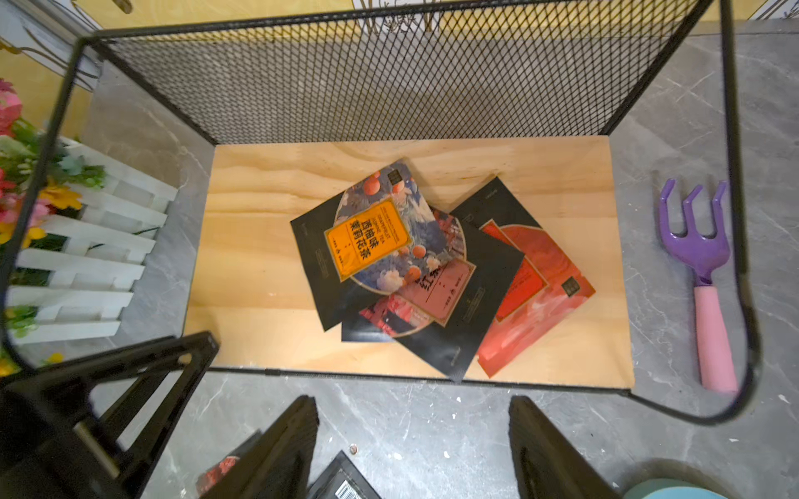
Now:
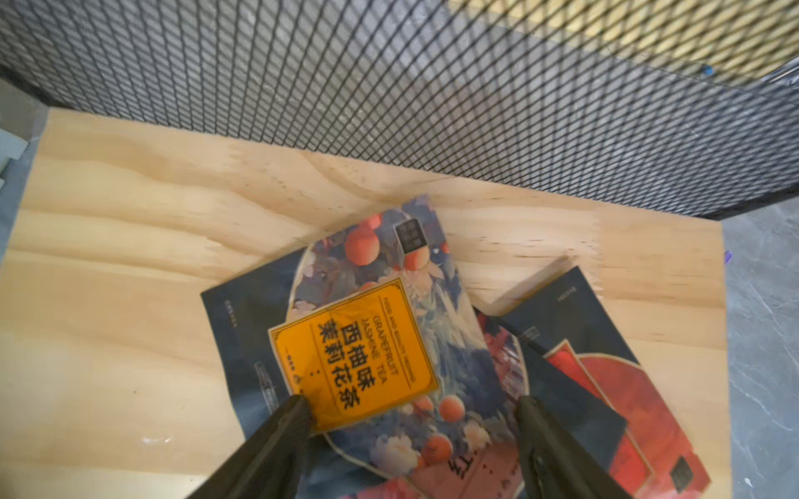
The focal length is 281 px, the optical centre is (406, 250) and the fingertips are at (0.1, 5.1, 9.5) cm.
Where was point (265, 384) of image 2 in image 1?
[320, 260]
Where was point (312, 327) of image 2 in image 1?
[346, 225]
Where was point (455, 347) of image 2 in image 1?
[419, 222]
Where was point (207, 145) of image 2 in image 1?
[286, 148]
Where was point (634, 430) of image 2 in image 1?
[535, 262]
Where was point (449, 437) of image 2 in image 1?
[418, 266]
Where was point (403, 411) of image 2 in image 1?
[393, 254]
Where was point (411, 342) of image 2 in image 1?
[396, 223]
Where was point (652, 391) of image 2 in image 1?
[551, 243]
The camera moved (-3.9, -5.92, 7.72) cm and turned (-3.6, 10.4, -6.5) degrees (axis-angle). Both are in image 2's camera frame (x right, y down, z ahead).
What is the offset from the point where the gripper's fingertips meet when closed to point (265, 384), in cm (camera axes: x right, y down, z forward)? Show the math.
In image 1: (320, 260)
Lens distortion: small
Without the rotation = (320, 260) rotated by (3.6, -10.4, 6.5) degrees = (261, 229)
Disparity in y = 229 − 384 = -155 px
Pixels from centre = 229 − 250 = -21 px
Depth = (focal length × move down − pixels from centre × move ahead) / disparity = (281 × (-5.92) − (-21) × 7.72) / (-155) = (-1663.52 − (-162.12)) / (-155) = -1501.4 / (-155) = 9.7 cm
Right of the camera ≈ -4.9 cm
Down from the camera ≈ 4.3 cm
Offset = (right, down, depth) − fingertips = (-4.9, 4.3, 9.7) − (0.1, 5.1, 9.5) = (-5.0, -0.8, 0.2) cm
Between the fingers? maybe
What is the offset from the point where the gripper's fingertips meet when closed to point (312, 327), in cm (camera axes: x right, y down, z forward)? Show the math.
In image 1: (346, 225)
Lens distortion: small
Without the rotation = (346, 225) rotated by (3.6, -10.4, 6.5) degrees = (294, 195)
Disparity in y = 195 − 327 = -132 px
Pixels from centre = 195 − 250 = -55 px
Depth = (focal length × move down − pixels from centre × move ahead) / disparity = (281 × (-5.92) − (-55) × 7.72) / (-132) = (-1663.52 − (-424.6)) / (-132) = -1238.92 / (-132) = 9.4 cm
Right of the camera ≈ -3.2 cm
Down from the camera ≈ 2.4 cm
Offset = (right, down, depth) − fingertips = (-3.2, 2.4, 9.4) − (0.1, 5.1, 9.5) = (-3.3, -2.7, -0.1) cm
Between the fingers? no
